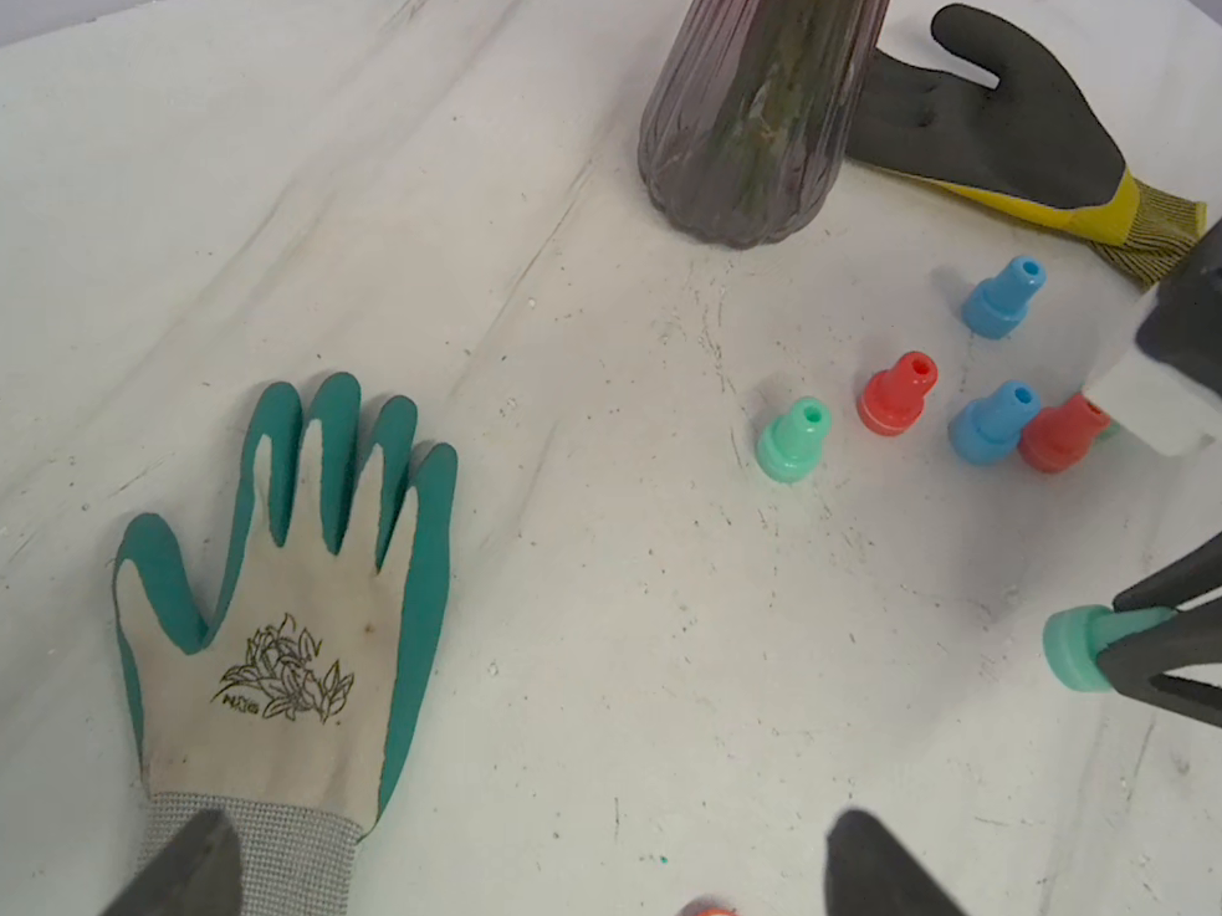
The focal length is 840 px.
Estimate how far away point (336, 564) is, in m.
0.324
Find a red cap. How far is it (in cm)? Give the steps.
Position in the image: (899, 387)
Endpoints: (866, 426), (931, 361)
Size in the image = sqrt((931 - 866)**2 + (426 - 361)**2) = 92 px
Real size ~ 3.9 cm
Distance = focal length * real size / size in the image = 840 * 3.9 / 92 = 35.6 cm
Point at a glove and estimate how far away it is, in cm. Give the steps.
Position in the image: (277, 697)
Endpoints: (126, 676), (407, 749)
Size in the image = sqrt((407 - 126)**2 + (749 - 676)**2) = 290 px
Real size ~ 10.4 cm
Distance = focal length * real size / size in the image = 840 * 10.4 / 290 = 30.1 cm
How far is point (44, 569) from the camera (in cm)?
33.0
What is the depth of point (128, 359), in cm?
37.7
